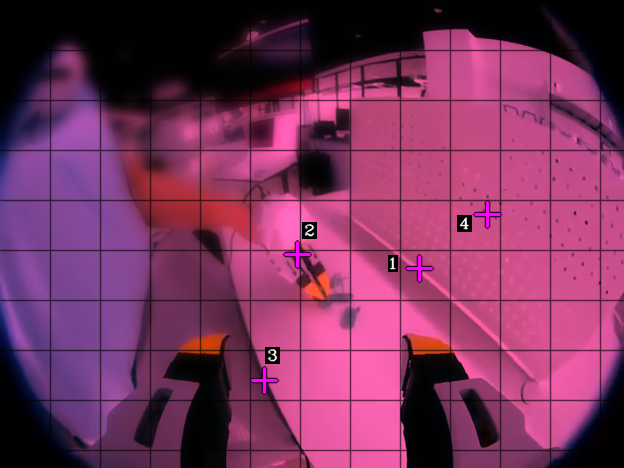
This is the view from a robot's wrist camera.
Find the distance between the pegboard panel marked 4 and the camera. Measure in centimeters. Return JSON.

{"value_cm": 24.6}

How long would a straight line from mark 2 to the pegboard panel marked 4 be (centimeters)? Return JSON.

{"value_cm": 33.1}

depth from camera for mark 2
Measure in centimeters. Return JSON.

{"value_cm": 34.9}

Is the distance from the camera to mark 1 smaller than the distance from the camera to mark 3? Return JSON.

{"value": false}

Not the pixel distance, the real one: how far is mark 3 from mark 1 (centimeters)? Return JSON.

{"value_cm": 39.5}

